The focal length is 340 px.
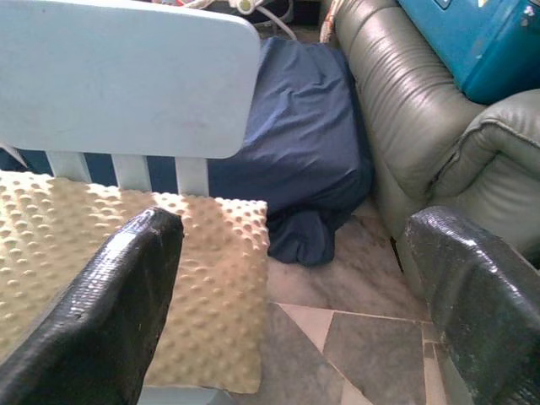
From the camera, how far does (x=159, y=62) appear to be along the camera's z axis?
0.417 m

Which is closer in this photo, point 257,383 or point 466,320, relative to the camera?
point 466,320

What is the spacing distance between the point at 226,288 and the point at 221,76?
0.877ft

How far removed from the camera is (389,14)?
0.943m

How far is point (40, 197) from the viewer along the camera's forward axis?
484 mm

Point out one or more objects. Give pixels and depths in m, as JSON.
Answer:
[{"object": "grey-green leather sofa", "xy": [421, 126], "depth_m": 0.692}]

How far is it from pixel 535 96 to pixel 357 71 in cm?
55.9

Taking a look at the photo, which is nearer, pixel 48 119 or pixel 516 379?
pixel 516 379

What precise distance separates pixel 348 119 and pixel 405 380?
2.221ft

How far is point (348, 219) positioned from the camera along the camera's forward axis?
3.418ft

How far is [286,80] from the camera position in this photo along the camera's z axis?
1.057 metres

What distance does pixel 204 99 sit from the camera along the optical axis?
45.0 cm

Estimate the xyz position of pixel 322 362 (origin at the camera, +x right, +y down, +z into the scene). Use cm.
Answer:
(12.6, 38.2, 79.8)

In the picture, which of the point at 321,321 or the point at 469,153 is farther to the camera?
the point at 321,321

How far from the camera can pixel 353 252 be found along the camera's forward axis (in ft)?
3.204

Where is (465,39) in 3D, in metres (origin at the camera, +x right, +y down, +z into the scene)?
(0.390, -0.319, 0.673)

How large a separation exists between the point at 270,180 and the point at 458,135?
1.433ft

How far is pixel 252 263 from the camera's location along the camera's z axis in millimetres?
458
